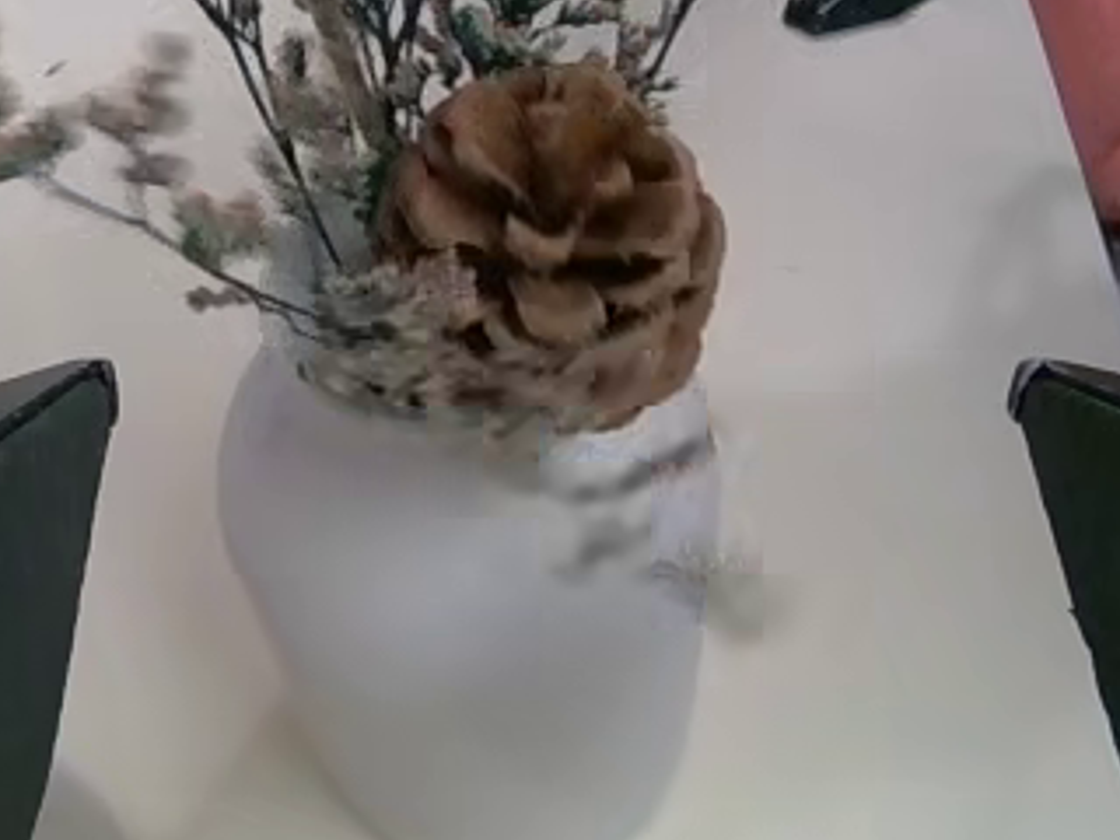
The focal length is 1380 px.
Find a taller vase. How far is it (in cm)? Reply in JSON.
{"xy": [484, 624], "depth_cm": 21.8}
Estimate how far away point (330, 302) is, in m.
0.176
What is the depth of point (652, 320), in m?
0.160
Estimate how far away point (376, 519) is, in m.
0.213
